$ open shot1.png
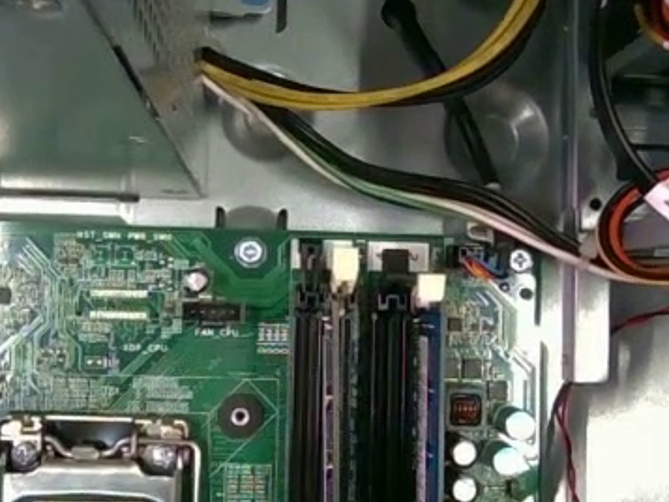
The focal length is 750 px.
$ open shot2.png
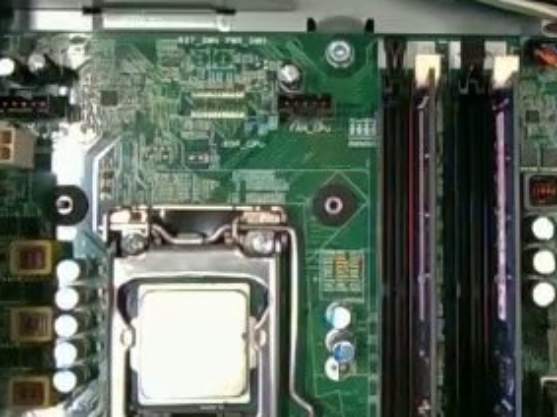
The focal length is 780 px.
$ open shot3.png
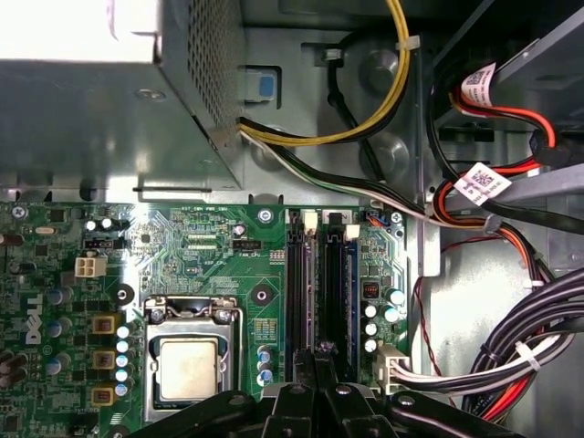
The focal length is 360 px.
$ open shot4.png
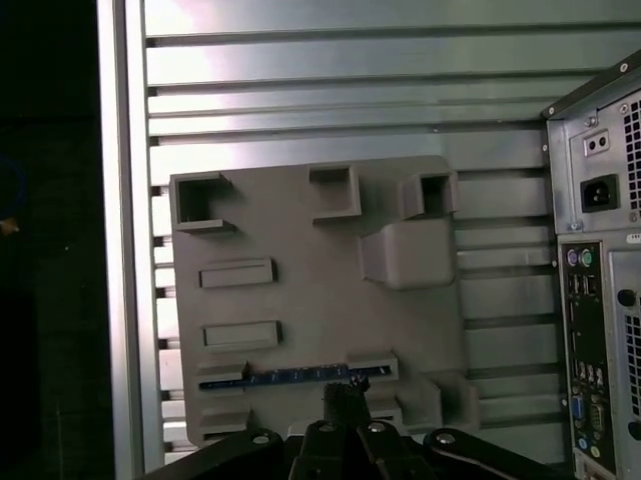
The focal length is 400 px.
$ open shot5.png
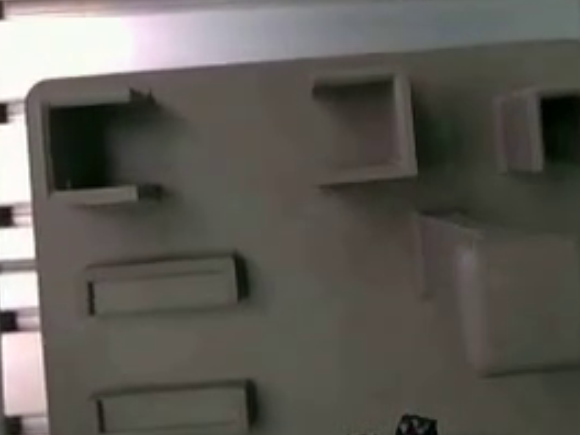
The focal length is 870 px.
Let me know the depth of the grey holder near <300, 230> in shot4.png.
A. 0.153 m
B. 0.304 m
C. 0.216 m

B.

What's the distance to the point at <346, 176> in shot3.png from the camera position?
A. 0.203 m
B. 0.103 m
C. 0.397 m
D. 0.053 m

A.

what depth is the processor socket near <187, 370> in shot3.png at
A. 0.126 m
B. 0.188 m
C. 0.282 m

B.

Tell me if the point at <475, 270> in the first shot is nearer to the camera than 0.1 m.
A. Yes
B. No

B.

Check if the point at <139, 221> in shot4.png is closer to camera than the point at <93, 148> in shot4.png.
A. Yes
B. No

A.

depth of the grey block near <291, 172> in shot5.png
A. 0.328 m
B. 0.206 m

A.

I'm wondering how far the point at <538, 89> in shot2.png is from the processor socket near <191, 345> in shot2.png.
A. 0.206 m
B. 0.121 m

B.

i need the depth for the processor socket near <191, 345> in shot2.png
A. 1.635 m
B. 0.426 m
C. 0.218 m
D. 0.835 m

C.

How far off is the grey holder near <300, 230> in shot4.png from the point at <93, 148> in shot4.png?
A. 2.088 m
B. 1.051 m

B.

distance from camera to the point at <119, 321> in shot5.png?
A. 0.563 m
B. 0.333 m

B.

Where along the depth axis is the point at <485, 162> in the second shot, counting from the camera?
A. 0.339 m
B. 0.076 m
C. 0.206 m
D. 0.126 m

C.

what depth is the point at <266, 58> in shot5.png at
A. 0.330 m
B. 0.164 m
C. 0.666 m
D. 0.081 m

A.

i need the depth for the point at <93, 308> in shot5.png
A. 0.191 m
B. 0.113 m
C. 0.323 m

C.

